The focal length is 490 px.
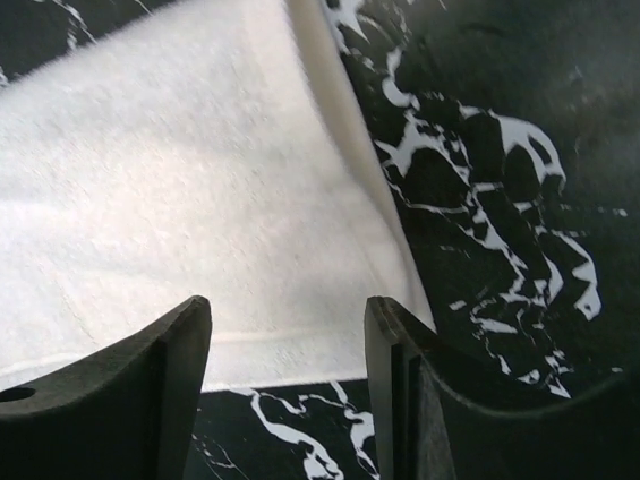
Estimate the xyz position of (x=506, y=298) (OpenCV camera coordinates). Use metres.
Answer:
(0.068, 0.021, 0.180)

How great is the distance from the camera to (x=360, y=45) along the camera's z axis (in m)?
0.16

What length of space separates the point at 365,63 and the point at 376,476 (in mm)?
199

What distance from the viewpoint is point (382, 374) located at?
11.6 cm

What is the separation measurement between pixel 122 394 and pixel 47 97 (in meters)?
0.17

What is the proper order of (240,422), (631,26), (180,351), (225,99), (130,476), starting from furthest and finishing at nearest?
(240,422) → (225,99) → (631,26) → (180,351) → (130,476)

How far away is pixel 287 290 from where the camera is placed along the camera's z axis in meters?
0.21

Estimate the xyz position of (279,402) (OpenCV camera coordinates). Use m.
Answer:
(-0.021, 0.082, 0.246)

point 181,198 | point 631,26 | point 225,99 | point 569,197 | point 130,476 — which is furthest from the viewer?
point 181,198

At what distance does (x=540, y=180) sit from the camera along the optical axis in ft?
0.52

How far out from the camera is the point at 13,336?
291 mm

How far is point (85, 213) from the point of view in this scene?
0.23 m

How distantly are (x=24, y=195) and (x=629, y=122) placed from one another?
250 millimetres

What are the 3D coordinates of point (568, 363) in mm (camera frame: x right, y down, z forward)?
(93, 47, 184)

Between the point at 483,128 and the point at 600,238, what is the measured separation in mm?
53

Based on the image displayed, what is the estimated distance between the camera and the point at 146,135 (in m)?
0.20

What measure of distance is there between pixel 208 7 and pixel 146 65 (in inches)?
1.42

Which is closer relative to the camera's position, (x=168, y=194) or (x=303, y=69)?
(x=303, y=69)

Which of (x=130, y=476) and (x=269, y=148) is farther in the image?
(x=269, y=148)

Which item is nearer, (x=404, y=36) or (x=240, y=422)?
(x=404, y=36)

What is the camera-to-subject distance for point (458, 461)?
61mm

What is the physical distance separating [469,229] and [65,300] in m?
0.21

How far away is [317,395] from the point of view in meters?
0.23
